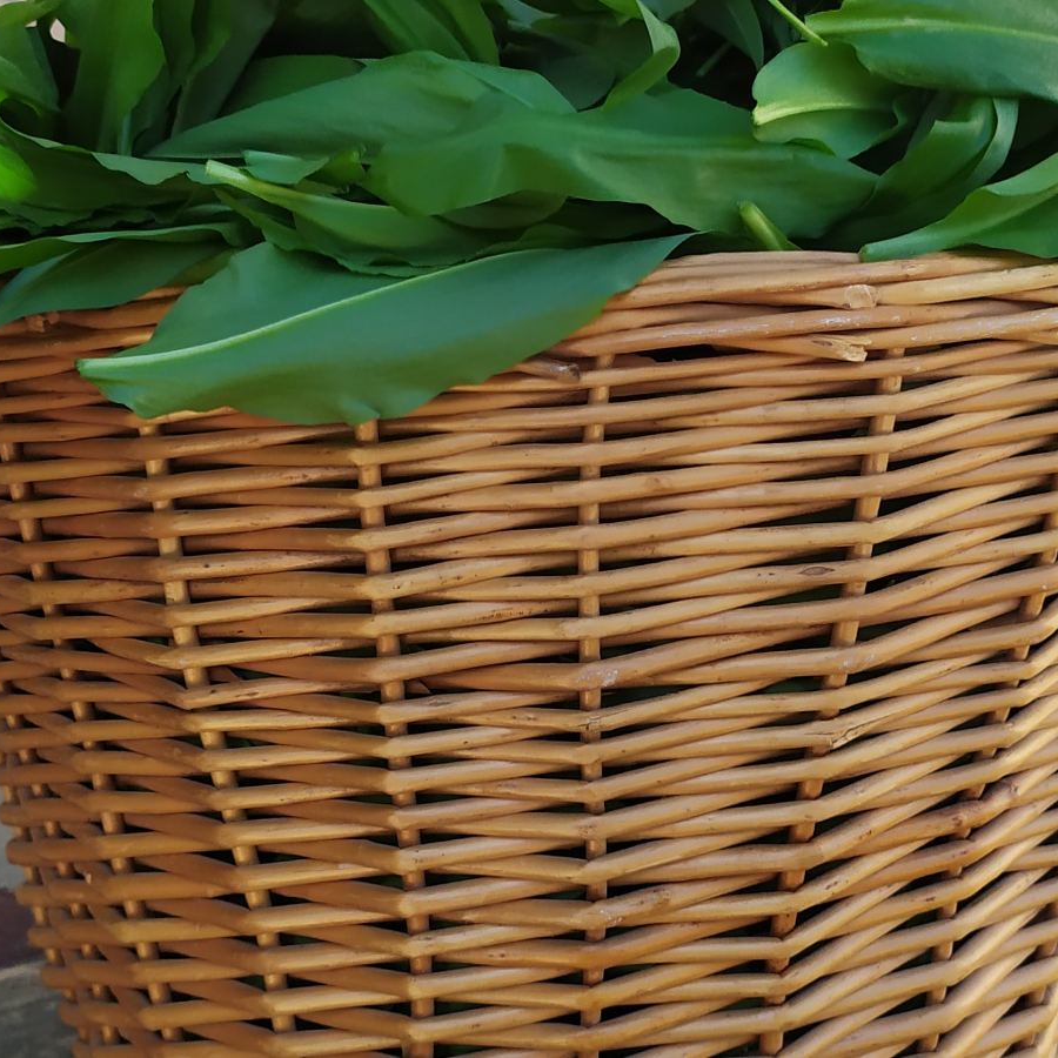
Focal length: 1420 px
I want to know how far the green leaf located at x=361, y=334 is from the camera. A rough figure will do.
In camera coordinates, the green leaf located at x=361, y=334 has a depth of 393 millimeters.
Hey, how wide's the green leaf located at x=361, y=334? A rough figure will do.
Edge to edge, the green leaf located at x=361, y=334 spans 41 millimeters.
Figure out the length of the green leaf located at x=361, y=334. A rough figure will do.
The estimated length of the green leaf located at x=361, y=334 is 168 millimeters.
